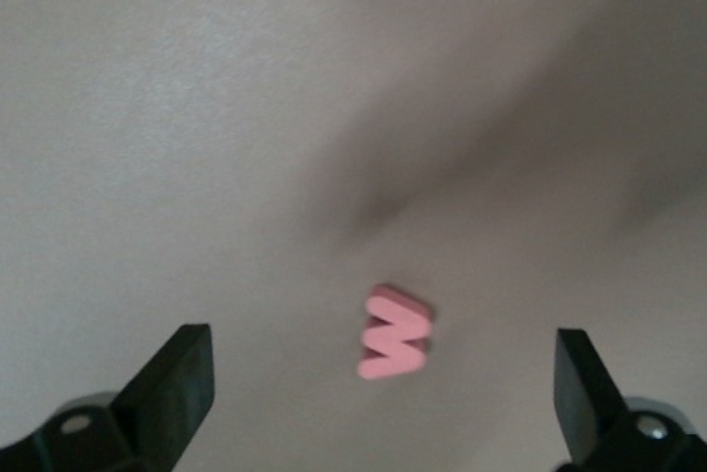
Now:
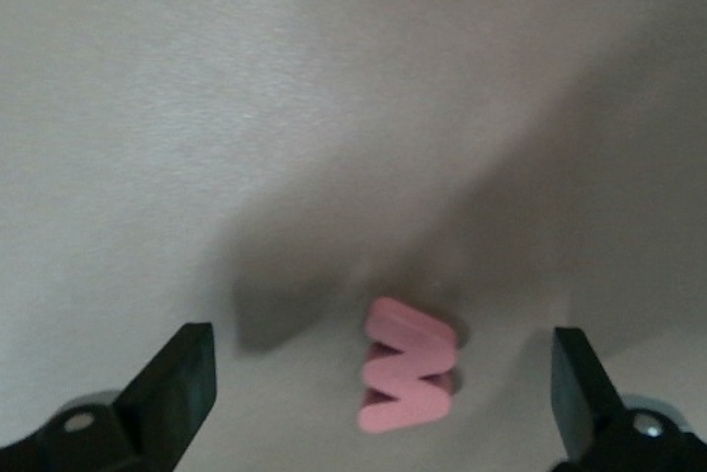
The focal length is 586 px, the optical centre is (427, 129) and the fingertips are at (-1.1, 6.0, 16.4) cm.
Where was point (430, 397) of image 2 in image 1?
[412, 355]
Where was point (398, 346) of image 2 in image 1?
[389, 319]
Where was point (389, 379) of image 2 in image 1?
[382, 342]
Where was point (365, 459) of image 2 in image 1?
[361, 397]
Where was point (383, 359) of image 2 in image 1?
[378, 328]
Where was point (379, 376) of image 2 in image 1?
[374, 340]
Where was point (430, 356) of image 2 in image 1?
[412, 327]
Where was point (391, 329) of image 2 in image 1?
[384, 308]
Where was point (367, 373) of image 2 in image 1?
[364, 337]
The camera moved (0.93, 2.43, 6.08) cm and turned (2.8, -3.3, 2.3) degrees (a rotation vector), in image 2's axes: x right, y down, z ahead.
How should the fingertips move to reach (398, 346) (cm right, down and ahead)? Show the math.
Same point in image 1: (389, 319)
Lens distortion: small
With the camera's turn undone = (389, 319) rotated by (-2.8, 3.3, -2.3) degrees = (431, 352)
Shift in x = 431 − 398 = 33 px
Pixels from centre = 431 − 427 = 4 px
Depth = (focal length × move right − pixels from centre × move ahead) / shift = (586 × 0.93 − 4 × 6.08) / 33 = (544.98 − 24.32) / 33 = 520.66 / 33 = 15.8 cm
Right of the camera = (x − centre x) × depth / focal length = (398 − 427) × 15.8 / 586 = -0.8 cm
Down from the camera = (y − centre y) × depth / focal length = (346 − 129) × 15.8 / 586 = 5.9 cm
Offset = (right, down, depth) − fingertips = (-0.8, 5.9, 15.8) − (-1.1, 6.0, 16.4) = (0.3, -0.1, -0.6) cm
If I closed now, would that point be between the fingertips? yes
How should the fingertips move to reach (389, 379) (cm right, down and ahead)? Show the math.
Same point in image 1: (382, 342)
Lens distortion: small
With the camera's turn undone = (382, 342) rotated by (-2.8, 3.3, -2.3) degrees = (425, 375)
Shift in x = 425 − 389 = 36 px
Pixels from centre = 425 − 427 = -2 px
Depth = (focal length × move right − pixels from centre × move ahead) / shift = (586 × 0.93 − (-2) × 6.08) / 36 = (544.98 − (-12.16)) / 36 = 557.14 / 36 = 15.5 cm
Right of the camera = (x − centre x) × depth / focal length = (389 − 427) × 15.5 / 586 = -1.0 cm
Down from the camera = (y − centre y) × depth / focal length = (379 − 129) × 15.5 / 586 = 6.6 cm
Offset = (right, down, depth) − fingertips = (-1.0, 6.6, 15.5) − (-1.1, 6.0, 16.4) = (0.1, 0.6, -0.9) cm
If I closed now, would that point be between the fingertips? yes
